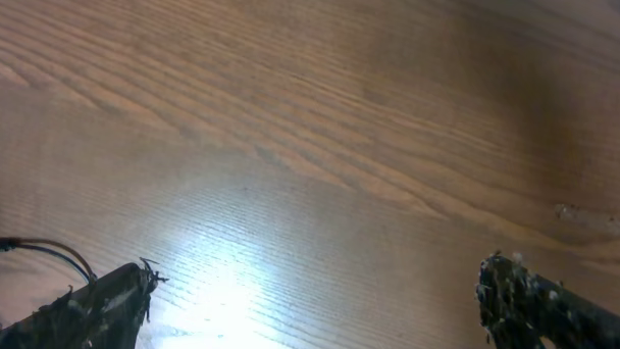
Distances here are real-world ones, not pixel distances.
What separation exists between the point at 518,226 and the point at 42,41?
1.699 ft

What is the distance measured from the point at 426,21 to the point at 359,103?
0.342 ft

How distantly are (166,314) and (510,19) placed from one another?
1.508ft

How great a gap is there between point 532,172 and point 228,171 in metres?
0.307

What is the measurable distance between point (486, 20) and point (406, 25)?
0.080 meters

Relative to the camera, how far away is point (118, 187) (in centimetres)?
33.6

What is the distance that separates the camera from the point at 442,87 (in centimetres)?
33.0

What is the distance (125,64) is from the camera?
33.0 cm

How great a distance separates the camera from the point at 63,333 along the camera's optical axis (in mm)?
63

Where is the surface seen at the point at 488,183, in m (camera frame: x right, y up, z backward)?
(0.181, -0.009, -0.335)

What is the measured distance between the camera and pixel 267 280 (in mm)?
341

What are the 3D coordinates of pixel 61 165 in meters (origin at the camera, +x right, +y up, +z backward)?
(-0.255, 0.009, -0.335)

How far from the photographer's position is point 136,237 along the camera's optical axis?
0.339 meters

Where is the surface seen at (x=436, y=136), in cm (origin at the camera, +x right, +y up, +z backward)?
(12.7, 3.8, -33.3)

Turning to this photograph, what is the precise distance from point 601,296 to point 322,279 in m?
0.287

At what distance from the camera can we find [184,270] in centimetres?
34.1

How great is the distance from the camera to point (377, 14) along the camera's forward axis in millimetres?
327

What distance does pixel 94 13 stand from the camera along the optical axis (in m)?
0.327
